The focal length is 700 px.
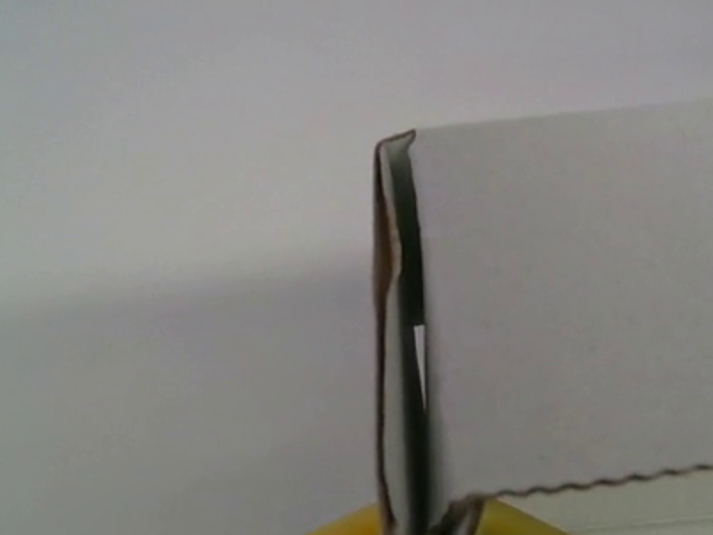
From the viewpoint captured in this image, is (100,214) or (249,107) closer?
(100,214)

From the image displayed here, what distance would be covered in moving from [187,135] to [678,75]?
0.948 feet

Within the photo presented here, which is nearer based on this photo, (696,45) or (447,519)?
(447,519)

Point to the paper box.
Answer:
(683, 317)

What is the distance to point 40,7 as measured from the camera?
0.40 meters

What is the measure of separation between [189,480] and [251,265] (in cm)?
9.2

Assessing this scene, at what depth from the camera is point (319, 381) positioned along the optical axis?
246 mm

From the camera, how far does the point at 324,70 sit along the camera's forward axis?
0.38 meters

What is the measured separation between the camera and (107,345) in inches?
9.88

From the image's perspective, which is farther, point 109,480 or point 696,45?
point 696,45

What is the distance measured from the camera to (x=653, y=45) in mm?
432

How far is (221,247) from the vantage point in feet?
0.94

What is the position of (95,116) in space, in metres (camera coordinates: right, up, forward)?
(-0.122, 0.071, 0.338)

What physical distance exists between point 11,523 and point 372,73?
27.3 centimetres

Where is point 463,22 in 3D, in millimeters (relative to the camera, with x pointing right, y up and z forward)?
(67, 152, 431)

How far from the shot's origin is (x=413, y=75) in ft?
1.26

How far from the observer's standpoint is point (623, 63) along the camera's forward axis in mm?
414

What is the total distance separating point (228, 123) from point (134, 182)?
0.06 m
